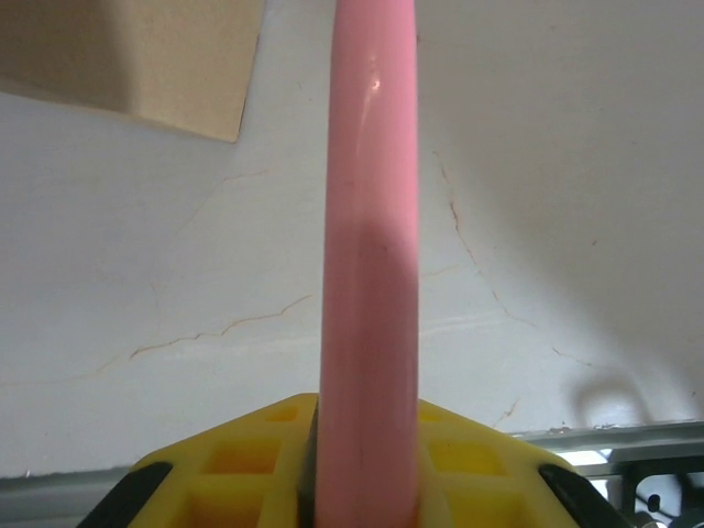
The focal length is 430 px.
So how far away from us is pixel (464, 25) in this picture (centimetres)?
17.9

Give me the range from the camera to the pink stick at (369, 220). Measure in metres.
0.060

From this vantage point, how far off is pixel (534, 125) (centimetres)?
18.7

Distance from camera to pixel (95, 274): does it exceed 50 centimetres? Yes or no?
No

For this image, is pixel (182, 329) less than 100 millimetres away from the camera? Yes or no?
No

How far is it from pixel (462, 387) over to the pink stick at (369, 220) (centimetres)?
17.7

